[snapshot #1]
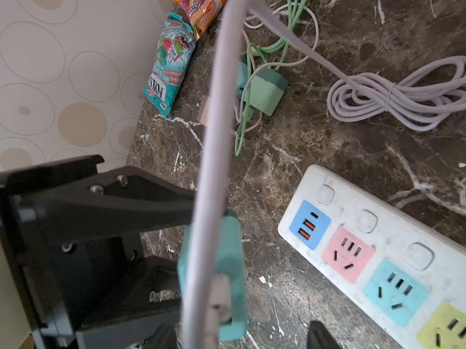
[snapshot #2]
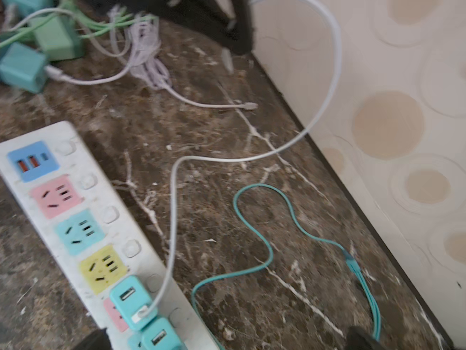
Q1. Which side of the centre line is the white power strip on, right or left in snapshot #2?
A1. Left.

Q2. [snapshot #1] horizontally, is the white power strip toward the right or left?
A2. Right.

